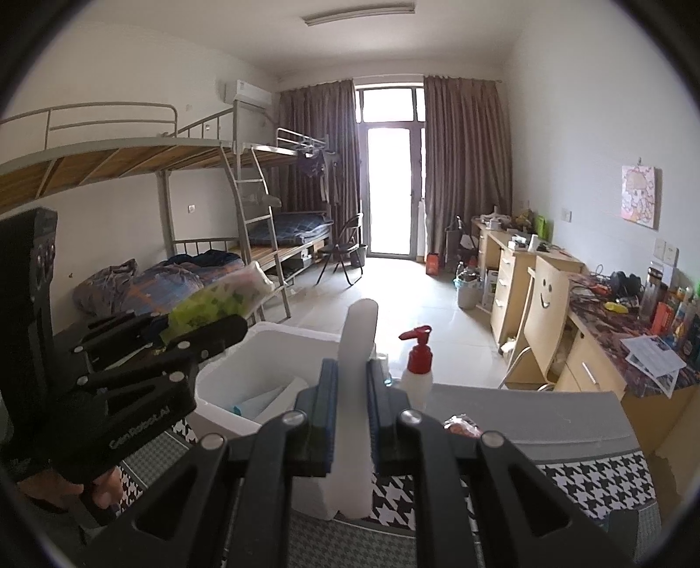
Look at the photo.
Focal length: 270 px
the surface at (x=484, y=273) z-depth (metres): 2.3
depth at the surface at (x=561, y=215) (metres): 1.5
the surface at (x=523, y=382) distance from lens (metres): 1.3
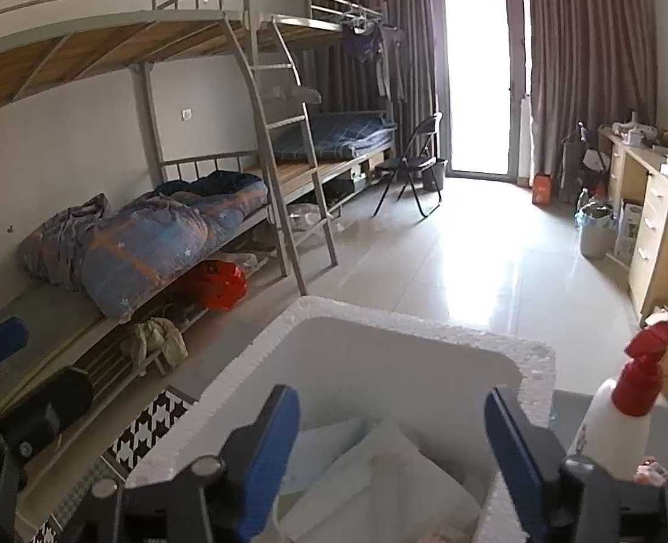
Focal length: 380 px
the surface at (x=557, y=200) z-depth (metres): 2.8
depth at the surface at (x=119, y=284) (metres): 1.1
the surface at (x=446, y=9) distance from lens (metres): 2.8
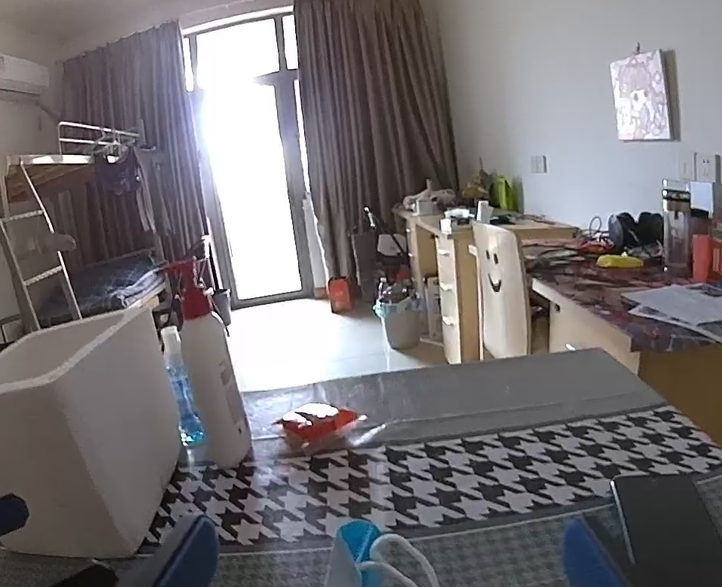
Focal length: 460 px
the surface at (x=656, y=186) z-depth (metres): 1.2
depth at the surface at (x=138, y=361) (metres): 0.4
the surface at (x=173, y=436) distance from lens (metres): 0.4
